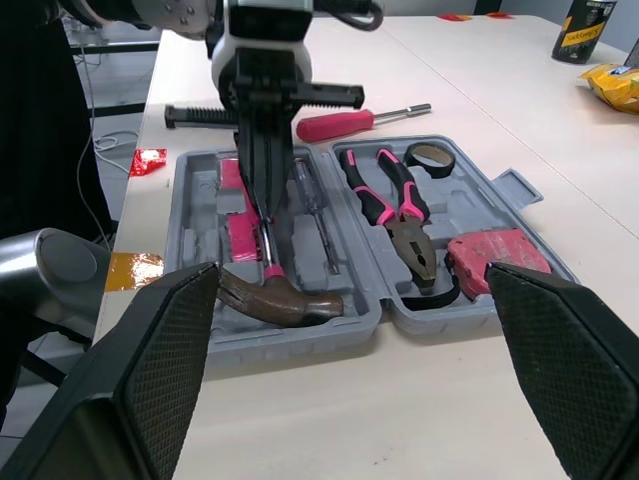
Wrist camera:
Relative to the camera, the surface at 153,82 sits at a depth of 0.498 metres.
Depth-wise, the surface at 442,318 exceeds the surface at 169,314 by 0.148 metres.
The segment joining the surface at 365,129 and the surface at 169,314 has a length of 0.378 metres.
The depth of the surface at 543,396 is 0.078 metres.
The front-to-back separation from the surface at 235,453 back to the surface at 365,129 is 0.240 metres.
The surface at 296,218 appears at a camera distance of 0.282 metres.
